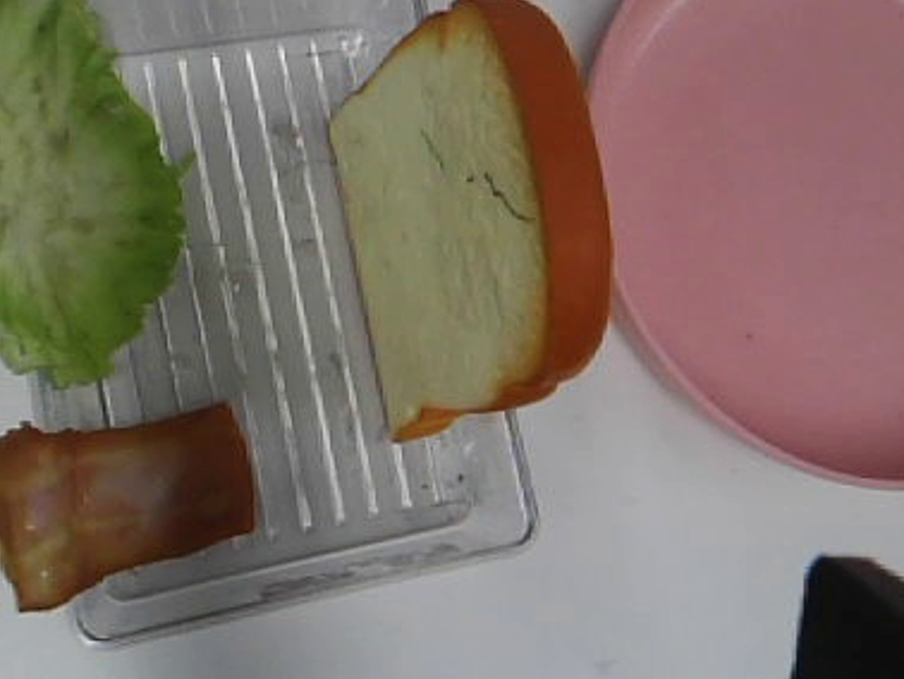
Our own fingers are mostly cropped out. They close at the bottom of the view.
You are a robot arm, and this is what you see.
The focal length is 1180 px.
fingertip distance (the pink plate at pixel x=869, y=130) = 0.376 m
